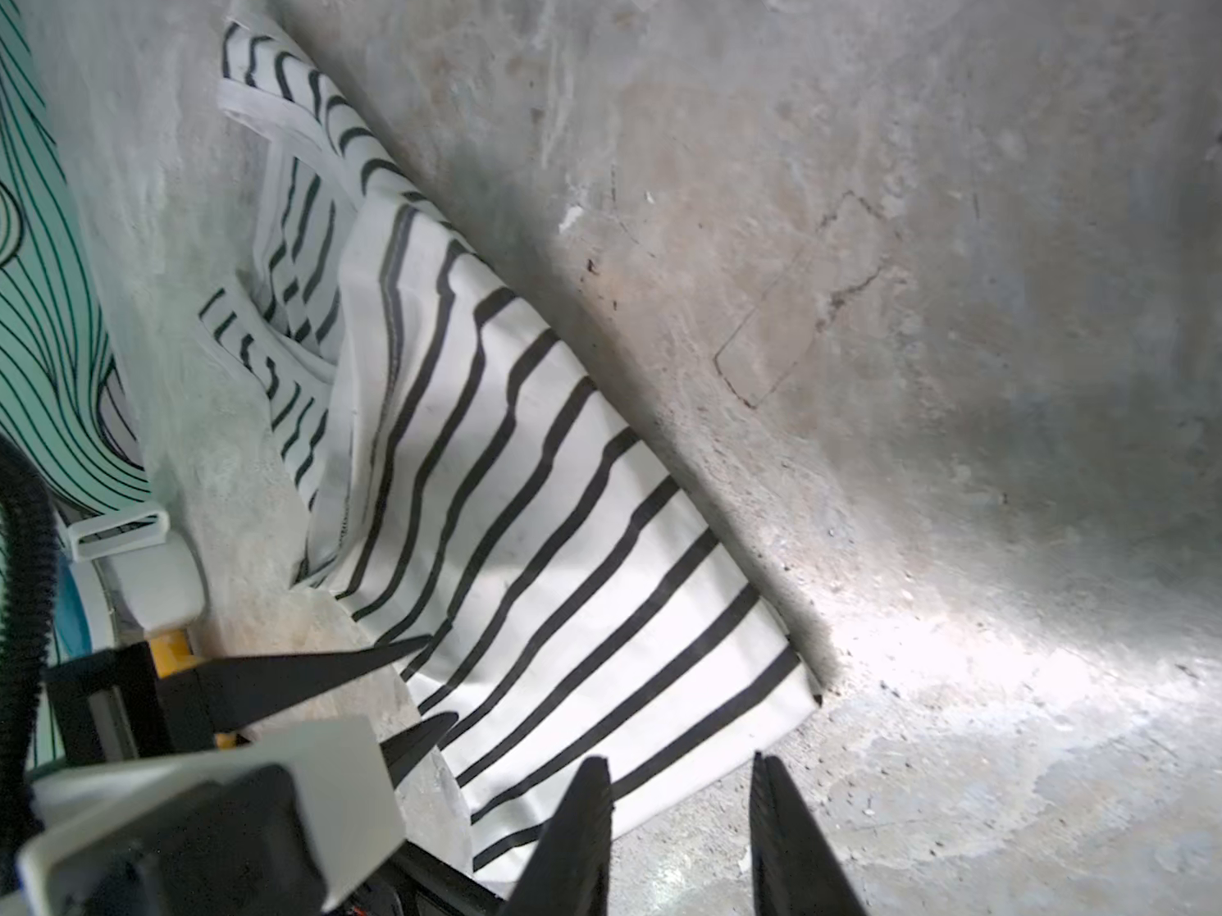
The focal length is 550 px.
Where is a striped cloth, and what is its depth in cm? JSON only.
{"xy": [505, 530], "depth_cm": 20.9}
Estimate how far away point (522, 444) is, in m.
0.20
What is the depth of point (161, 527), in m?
0.46
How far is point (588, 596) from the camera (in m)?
0.19
